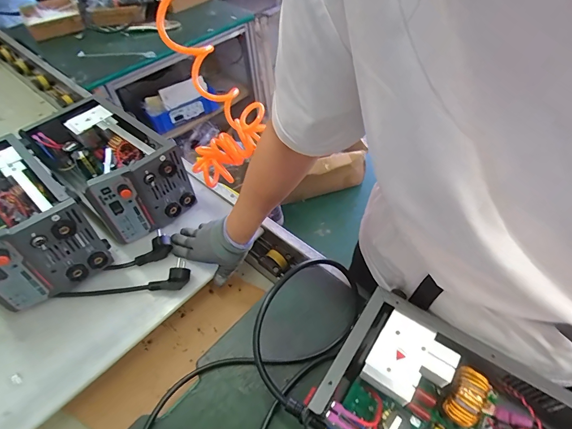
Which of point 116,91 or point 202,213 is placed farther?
point 116,91

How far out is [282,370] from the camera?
0.514 m

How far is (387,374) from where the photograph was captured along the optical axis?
36.5cm

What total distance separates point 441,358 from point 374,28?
33.7 centimetres

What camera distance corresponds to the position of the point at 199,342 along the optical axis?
2.093 ft

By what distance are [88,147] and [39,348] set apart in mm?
365

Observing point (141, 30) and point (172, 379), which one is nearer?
point (172, 379)

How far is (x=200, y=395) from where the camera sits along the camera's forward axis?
1.664 feet

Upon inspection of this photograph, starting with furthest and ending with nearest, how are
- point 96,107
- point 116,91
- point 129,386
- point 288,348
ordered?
1. point 116,91
2. point 96,107
3. point 129,386
4. point 288,348

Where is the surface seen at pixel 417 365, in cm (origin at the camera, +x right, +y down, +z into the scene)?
(14.2, 16.3, 36.7)

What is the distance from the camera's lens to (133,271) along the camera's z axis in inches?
25.75

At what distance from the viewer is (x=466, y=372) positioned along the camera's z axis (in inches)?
14.98

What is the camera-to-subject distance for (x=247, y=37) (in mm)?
1466

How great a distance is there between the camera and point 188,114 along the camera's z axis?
1514 millimetres

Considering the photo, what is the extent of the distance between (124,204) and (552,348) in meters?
0.644

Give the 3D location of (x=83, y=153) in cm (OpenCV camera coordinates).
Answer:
(-37.6, -11.3, 67.5)

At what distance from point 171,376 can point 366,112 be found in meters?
0.560

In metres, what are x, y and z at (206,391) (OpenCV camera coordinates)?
(-0.113, 0.255, 0.510)

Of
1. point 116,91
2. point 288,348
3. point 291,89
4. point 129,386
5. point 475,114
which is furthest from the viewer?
point 116,91

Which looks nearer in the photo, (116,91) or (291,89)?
(291,89)

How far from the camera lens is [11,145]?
67.6 centimetres

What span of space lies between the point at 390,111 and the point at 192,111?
1.421 meters

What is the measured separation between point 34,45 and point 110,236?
958 millimetres
